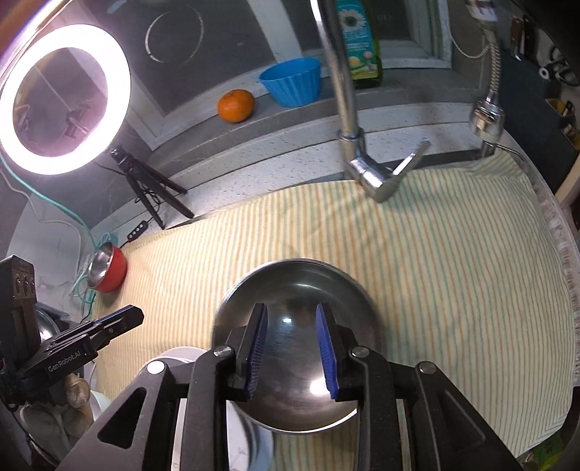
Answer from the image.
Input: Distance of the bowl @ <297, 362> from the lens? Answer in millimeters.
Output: 176 millimeters
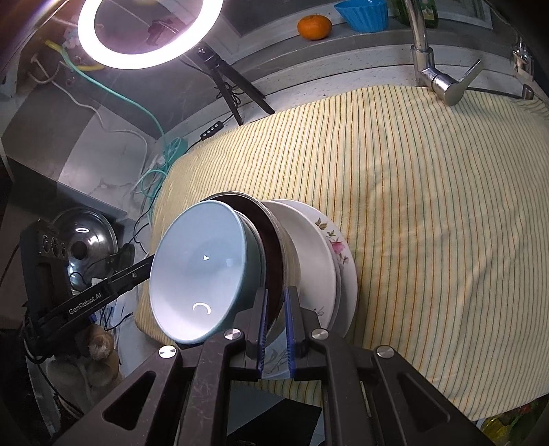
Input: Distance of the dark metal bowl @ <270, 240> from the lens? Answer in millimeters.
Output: 150 millimeters
